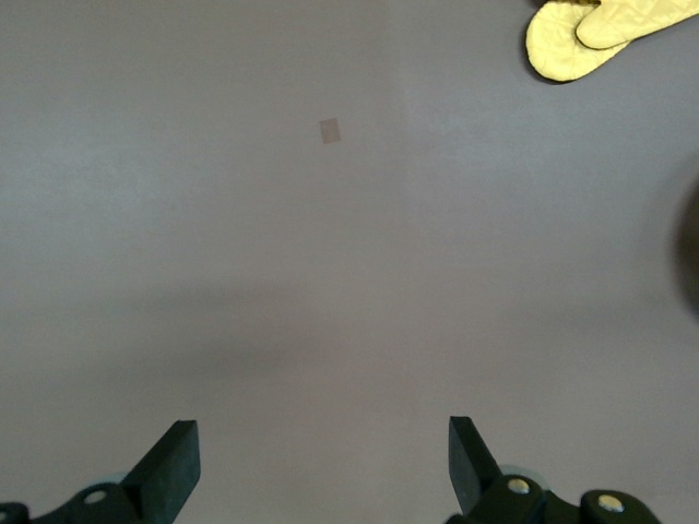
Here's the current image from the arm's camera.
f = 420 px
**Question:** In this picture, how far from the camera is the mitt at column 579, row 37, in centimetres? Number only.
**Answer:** 51.0

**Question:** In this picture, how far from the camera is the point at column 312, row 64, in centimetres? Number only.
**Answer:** 54.0

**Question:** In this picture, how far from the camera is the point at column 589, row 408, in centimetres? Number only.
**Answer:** 61.0

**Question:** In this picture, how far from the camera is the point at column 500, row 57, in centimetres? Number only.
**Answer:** 53.7

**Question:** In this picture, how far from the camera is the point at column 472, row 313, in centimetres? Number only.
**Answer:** 58.9

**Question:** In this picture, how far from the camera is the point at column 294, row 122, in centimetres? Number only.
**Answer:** 55.0

